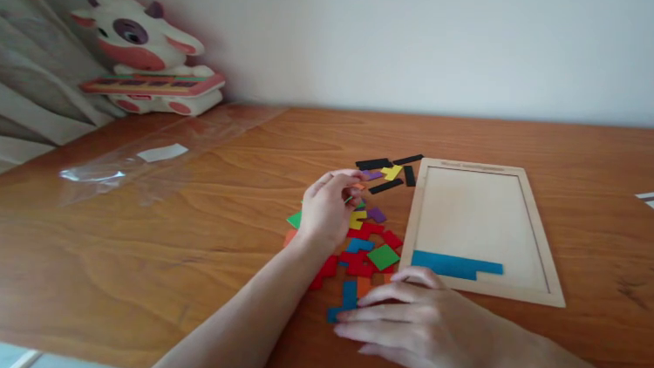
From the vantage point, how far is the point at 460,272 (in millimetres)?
315

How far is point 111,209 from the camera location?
51.3 centimetres

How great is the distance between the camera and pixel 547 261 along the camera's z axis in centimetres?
30.3

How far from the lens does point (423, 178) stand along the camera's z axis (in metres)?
0.436

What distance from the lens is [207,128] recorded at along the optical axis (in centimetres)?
68.7

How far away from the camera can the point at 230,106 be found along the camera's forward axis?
2.648 ft

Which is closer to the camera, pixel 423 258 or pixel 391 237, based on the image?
pixel 423 258

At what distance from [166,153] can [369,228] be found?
0.461 meters

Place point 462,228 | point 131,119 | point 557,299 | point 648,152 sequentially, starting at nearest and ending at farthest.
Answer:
point 557,299, point 462,228, point 648,152, point 131,119

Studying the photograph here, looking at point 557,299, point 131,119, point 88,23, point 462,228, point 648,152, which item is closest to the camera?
point 557,299

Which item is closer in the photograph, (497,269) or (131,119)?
(497,269)

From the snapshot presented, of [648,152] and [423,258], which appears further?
[648,152]

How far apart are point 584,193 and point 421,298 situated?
1.144ft

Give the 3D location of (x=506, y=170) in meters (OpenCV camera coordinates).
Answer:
(0.303, -0.026, 0.410)

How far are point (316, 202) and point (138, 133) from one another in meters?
0.604

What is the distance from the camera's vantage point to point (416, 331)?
0.778 ft

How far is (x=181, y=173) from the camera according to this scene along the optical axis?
0.555 metres

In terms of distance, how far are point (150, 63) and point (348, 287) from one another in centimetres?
73.0

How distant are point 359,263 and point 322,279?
47mm

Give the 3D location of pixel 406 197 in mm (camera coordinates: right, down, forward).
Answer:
(124, 29, 415)

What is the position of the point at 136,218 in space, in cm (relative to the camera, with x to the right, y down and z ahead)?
(-27.1, 6.1, 48.8)

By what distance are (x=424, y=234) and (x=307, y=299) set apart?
0.542 feet

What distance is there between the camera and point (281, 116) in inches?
26.92
